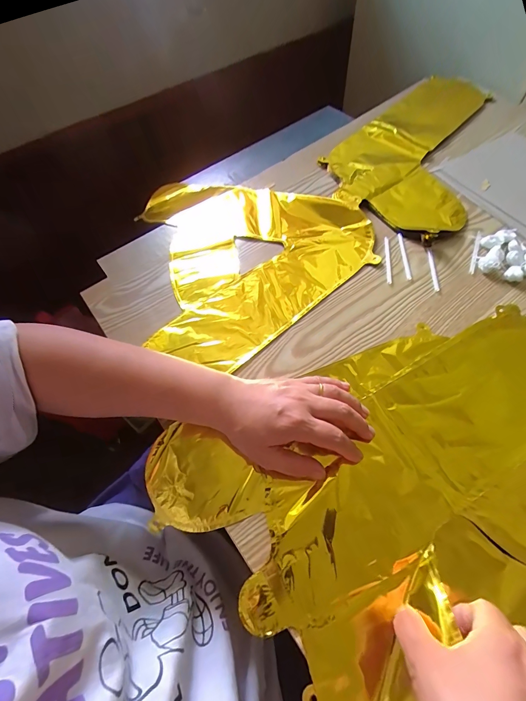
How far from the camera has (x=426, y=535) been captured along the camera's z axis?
0.889 ft

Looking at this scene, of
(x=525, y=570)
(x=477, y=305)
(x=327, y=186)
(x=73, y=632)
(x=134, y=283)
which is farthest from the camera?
(x=327, y=186)

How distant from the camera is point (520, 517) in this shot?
0.273 m

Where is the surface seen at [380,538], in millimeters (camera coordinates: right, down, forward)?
(103, 163, 275)

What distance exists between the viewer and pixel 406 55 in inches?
39.94

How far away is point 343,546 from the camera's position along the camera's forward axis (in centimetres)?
27.5

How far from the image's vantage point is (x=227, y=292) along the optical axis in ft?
1.384

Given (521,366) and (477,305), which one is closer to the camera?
(521,366)

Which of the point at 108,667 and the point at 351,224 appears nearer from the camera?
the point at 108,667

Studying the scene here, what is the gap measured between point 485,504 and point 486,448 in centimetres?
5.2

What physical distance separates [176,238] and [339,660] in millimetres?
503

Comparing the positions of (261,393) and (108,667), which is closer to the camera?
(108,667)

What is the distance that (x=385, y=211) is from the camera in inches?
18.64

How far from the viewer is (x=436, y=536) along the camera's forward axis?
0.273m

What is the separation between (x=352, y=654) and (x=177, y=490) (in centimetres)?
19.0

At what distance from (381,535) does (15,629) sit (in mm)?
258

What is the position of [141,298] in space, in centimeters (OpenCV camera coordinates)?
(-16.3, -7.0, 42.4)

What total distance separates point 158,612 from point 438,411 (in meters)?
0.322

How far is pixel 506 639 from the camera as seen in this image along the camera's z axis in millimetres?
187

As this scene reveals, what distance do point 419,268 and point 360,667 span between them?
16.41 inches

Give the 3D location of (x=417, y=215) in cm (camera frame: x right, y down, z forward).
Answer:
(23.0, -20.2, 47.1)

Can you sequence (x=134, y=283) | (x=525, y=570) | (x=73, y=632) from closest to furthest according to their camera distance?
(x=73, y=632), (x=525, y=570), (x=134, y=283)

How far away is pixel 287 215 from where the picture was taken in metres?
0.489
